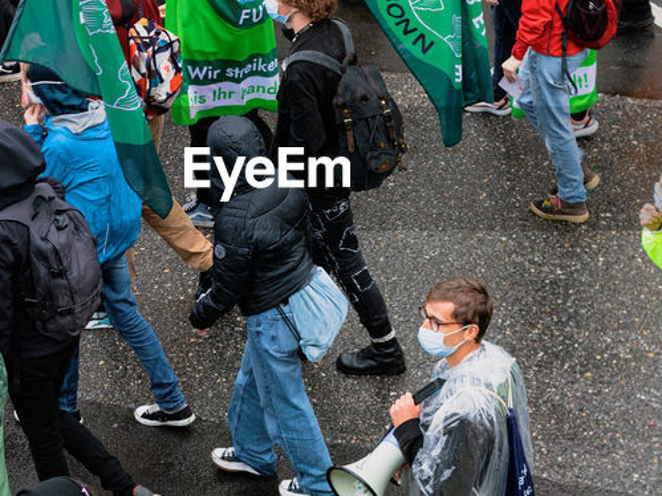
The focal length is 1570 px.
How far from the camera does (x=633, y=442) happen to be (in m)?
6.56

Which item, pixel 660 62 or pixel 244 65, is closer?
pixel 244 65

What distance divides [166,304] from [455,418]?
3.14 metres

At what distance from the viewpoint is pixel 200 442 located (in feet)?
22.3

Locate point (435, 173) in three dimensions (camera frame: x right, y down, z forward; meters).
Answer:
(0.56, -0.40, 8.36)

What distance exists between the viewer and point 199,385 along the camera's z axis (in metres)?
7.10

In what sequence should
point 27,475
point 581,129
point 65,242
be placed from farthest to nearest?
point 581,129
point 27,475
point 65,242

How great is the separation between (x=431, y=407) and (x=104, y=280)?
214 cm

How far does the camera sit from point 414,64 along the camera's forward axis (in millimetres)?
7284

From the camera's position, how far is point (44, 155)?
611 centimetres

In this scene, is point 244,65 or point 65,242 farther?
point 244,65

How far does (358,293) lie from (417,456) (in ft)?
6.73

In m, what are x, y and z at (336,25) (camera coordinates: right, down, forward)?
(0.02, -0.93, 6.56)

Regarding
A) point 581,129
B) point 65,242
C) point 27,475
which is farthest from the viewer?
point 581,129

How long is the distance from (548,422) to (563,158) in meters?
1.58

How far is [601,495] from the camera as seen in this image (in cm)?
633

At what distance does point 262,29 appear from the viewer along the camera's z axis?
738 centimetres

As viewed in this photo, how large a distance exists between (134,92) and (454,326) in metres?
2.57

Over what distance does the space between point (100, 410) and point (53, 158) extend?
134cm

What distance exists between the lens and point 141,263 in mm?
7949

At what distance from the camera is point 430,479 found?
4.79m

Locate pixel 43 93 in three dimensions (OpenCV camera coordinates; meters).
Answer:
(-1.14, -0.61, 6.23)
